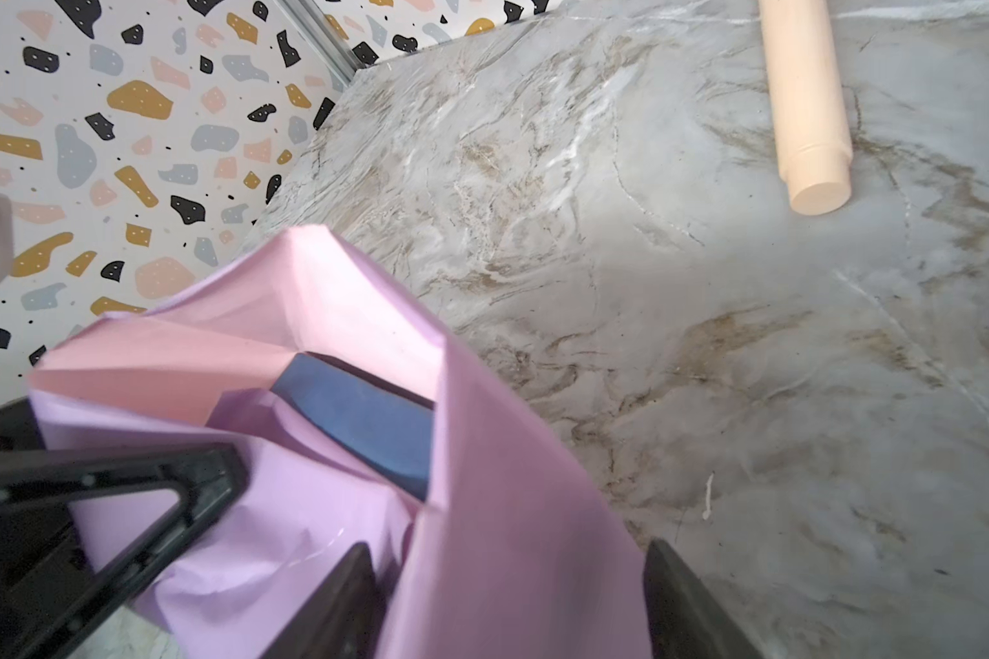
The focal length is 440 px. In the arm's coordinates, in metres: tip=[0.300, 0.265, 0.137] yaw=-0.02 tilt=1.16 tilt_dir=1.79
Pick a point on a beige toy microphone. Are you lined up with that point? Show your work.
Beige toy microphone: at (805, 6)
Where the gripper would land, going straight down: (644, 604)
Error right in the picture ≈ 0.154 m
Error up in the picture ≈ 0.266 m
Picture right, in the arm's axes = (cos(yaw), sin(yaw)) = (cos(-0.02), sin(-0.02)) = (1.000, -0.020)
Picture up, in the arm's axes = (-sin(yaw), cos(yaw)) = (0.020, 1.000)
Move = error right · picture right + error up · picture up = 0.154 · (1.000, -0.020) + 0.266 · (0.020, 1.000) = (0.159, 0.263) m
New position = tip + move = (0.300, 0.265) + (0.159, 0.263) = (0.459, 0.528) m
Distance to move = √(0.159² + 0.263²) = 0.307 m
Lined up (within 0.02 m)? 0.307 ≥ 0.02, so no
